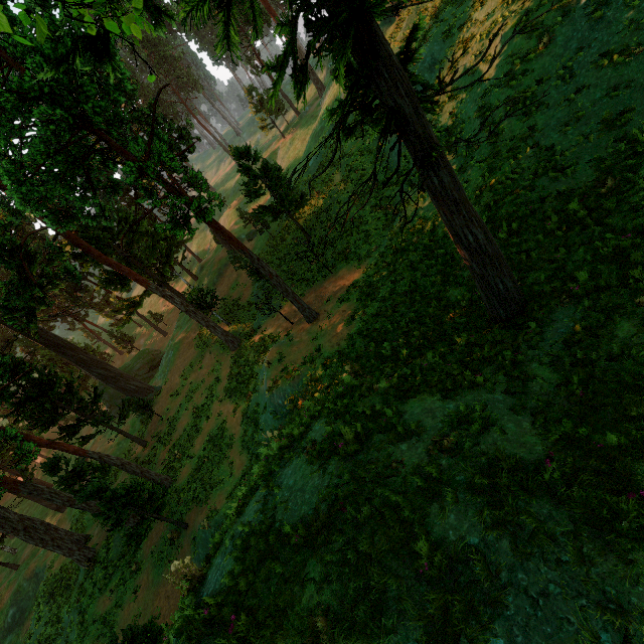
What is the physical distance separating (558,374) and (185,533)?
822 inches

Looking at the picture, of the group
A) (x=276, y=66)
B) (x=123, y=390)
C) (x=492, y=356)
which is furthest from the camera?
(x=123, y=390)

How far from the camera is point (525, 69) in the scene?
12617 millimetres

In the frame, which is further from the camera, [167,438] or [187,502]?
[167,438]

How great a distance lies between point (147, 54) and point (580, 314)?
3006 inches

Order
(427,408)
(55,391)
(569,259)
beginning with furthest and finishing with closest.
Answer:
(55,391), (569,259), (427,408)

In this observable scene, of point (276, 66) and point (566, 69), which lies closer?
point (276, 66)

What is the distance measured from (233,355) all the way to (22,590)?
26.6 metres

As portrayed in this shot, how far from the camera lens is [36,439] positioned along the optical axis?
18.0 metres

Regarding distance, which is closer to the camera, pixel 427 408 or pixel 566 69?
pixel 427 408

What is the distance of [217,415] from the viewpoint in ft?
80.8

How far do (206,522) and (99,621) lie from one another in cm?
914

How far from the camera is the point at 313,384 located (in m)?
16.1

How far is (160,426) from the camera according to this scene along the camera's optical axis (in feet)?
96.1

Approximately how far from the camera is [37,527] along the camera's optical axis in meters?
20.0

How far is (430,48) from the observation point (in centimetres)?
1903

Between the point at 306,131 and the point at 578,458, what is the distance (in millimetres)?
51710

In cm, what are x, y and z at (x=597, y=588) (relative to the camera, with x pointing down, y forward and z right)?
(258, 313, 267)

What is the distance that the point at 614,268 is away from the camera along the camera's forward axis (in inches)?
300

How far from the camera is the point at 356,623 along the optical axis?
13.3 feet

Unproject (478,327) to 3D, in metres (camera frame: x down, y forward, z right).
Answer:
(0.17, 9.95, 4.83)

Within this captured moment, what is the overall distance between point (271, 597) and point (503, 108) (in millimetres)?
17199

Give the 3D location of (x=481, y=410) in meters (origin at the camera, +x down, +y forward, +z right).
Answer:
(1.63, 5.96, 2.95)
